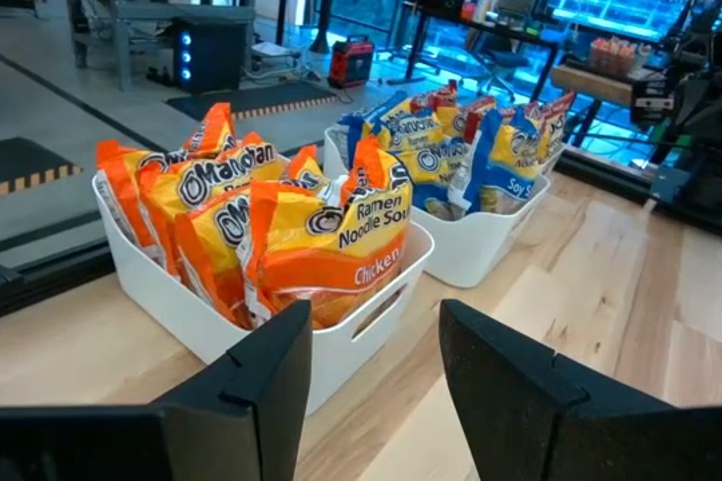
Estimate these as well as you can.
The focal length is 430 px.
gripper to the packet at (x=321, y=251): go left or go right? left
